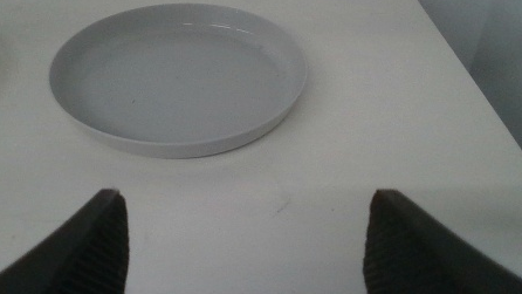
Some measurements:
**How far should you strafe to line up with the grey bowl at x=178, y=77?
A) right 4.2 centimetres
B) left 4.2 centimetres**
B

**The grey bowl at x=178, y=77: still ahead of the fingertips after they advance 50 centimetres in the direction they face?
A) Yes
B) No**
B

